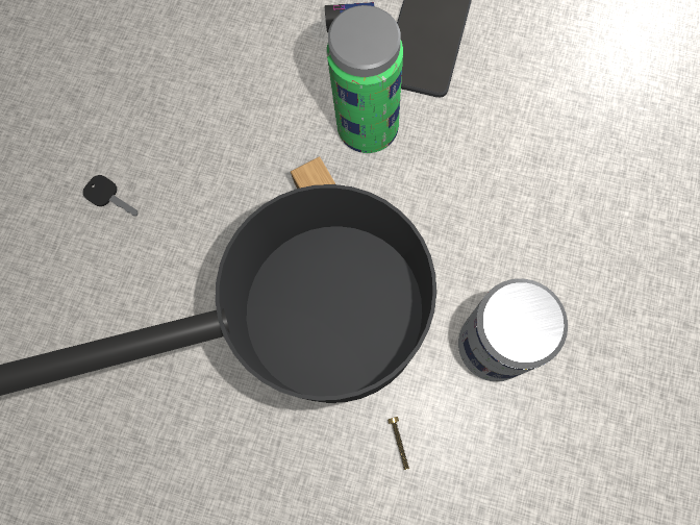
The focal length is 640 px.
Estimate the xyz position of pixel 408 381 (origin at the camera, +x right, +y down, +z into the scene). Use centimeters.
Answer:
(5.2, 10.6, 56.6)

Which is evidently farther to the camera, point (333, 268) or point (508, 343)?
point (333, 268)

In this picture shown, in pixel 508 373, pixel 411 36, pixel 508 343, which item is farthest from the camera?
pixel 411 36

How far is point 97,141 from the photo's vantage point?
640mm

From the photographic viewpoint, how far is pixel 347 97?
524 millimetres

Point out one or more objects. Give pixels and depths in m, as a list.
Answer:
- key [104, 194]: 0.621 m
- jar [366, 77]: 0.494 m
- can [513, 330]: 0.451 m
- pot [289, 303]: 0.585 m

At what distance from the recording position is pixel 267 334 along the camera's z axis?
57.8 centimetres

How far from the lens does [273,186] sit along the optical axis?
0.619 meters

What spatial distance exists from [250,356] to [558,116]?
0.377m

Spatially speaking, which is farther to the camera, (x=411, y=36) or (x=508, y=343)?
(x=411, y=36)

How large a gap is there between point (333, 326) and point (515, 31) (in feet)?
1.170

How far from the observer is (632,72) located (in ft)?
2.083

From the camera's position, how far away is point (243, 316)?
571 mm

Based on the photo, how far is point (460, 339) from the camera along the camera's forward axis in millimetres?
549

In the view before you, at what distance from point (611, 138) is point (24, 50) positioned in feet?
1.958

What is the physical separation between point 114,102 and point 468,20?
36.8 cm

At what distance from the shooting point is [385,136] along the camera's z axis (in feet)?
1.953

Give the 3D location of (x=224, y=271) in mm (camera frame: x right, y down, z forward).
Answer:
(-98, 7, 507)
